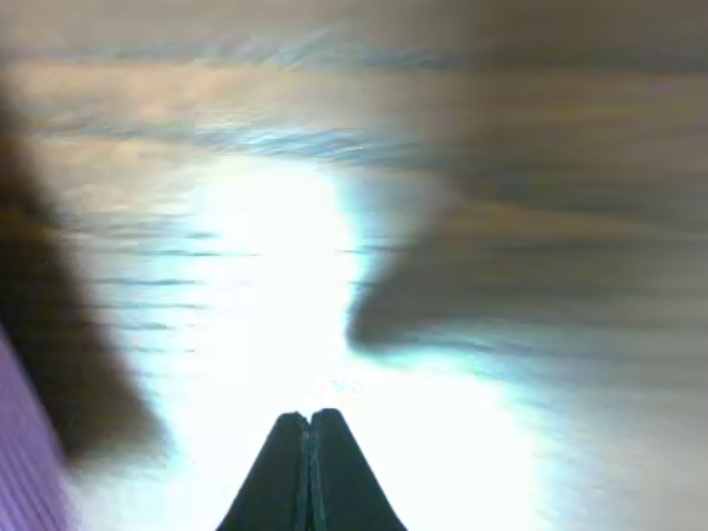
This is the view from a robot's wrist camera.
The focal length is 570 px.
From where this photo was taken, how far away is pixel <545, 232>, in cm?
roughly 9.5 cm

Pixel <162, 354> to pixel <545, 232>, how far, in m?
roughly 0.082 m

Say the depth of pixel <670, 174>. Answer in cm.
roughly 8.8 cm

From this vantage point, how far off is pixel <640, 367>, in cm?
roughly 10.0 cm

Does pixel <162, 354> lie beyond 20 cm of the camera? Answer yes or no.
no

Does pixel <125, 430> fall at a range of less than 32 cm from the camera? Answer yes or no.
yes

